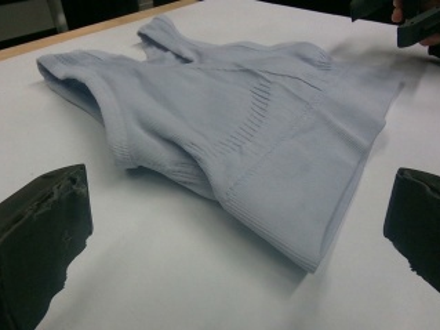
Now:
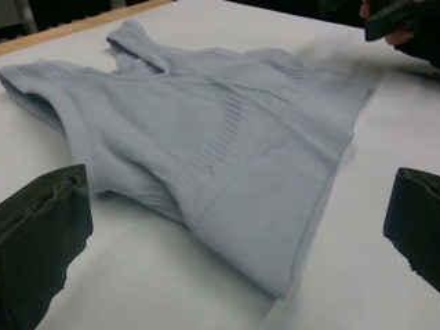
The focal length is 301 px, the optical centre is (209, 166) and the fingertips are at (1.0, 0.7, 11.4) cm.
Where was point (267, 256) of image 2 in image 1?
[296, 230]
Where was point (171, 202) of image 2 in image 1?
[200, 178]
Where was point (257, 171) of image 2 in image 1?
[286, 153]
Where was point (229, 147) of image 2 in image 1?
[258, 128]
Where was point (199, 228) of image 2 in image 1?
[228, 201]
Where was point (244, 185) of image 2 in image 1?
[274, 165]
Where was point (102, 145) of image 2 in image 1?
[135, 123]
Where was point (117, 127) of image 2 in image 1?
[150, 107]
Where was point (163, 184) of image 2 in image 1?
[193, 159]
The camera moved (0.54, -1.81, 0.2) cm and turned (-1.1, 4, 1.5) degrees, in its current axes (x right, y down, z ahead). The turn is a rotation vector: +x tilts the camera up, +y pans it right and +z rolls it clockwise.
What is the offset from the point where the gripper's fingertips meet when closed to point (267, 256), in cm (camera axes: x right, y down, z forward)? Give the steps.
Same point in image 1: (296, 230)
Lens distortion: small
With the camera's turn undone = (296, 230) rotated by (1.1, -4, -1.5) degrees = (275, 221)
Parallax in y = 221 − 256 = -35 px
Pixels from centre = 221 − 166 = 55 px
Depth = (focal length × move down − pixels from centre × move ahead) ÷ parallax = (301 × (-1.81) − 55 × 0.2) ÷ (-35) = (-544.81 − 11) ÷ (-35) = -555.81 ÷ (-35) = 15.9 cm
Right of the camera = (x − centre x) × depth ÷ focal length = (267 − 209) × 15.9 ÷ 301 = 3.1 cm
Down from the camera = (y − centre y) × depth ÷ focal length = (256 − 166) × 15.9 ÷ 301 = 4.8 cm
Offset = (right, down, depth) − fingertips = (3.1, 4.8, 15.9) − (1.0, 0.7, 11.4) = (2.1, 4.1, 4.5) cm
Between the fingers? no
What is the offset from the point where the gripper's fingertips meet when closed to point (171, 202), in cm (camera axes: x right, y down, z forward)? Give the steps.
Same point in image 1: (200, 178)
Lens distortion: small
With the camera's turn undone = (200, 178) rotated by (1.1, -4, -1.5) degrees = (179, 173)
Parallax in y = 173 − 202 = -29 px
Pixels from centre = 173 − 166 = 7 px
Depth = (focal length × move down − pixels from centre × move ahead) ÷ parallax = (301 × (-1.81) − 7 × 0.2) ÷ (-29) = (-544.81 − 1.4) ÷ (-29) = -546.21 ÷ (-29) = 18.8 cm
Right of the camera = (x − centre x) × depth ÷ focal length = (171 − 209) × 18.8 ÷ 301 = -2.4 cm
Down from the camera = (y − centre y) × depth ÷ focal length = (202 − 166) × 18.8 ÷ 301 = 2.2 cm
Offset = (right, down, depth) − fingertips = (-2.4, 2.2, 18.8) − (1.0, 0.7, 11.4) = (-3.4, 1.5, 7.4) cm
Between the fingers? no
